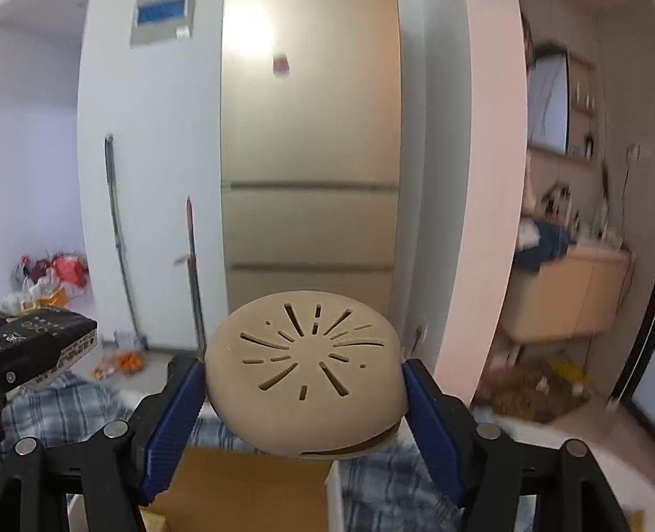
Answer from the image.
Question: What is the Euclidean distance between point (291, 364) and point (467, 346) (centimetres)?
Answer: ~130.0 centimetres

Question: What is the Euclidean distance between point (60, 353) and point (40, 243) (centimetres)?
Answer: ~327.9 centimetres

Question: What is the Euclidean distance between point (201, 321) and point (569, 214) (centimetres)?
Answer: ~193.6 centimetres

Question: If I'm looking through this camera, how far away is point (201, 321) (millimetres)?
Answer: ~1262 millimetres

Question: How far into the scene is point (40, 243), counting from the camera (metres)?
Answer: ~2.253 metres

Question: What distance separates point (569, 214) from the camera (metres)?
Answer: ~1.498 metres

